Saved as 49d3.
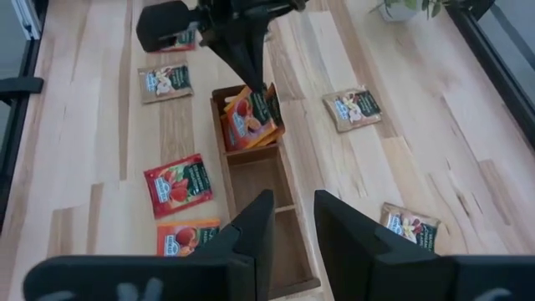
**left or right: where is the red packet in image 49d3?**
Left

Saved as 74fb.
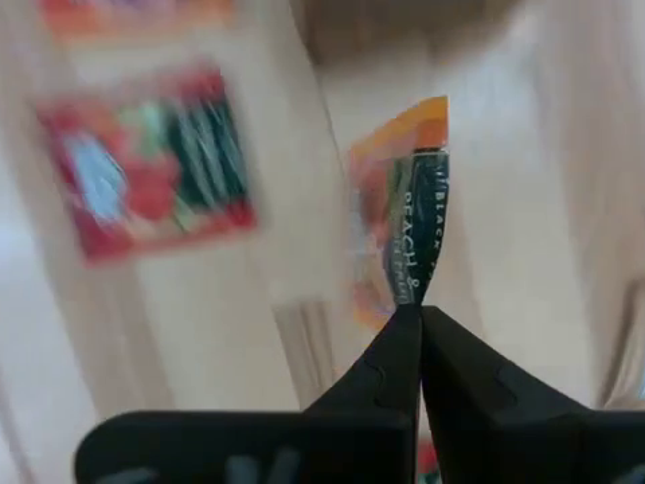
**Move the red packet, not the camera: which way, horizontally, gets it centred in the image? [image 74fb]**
Right

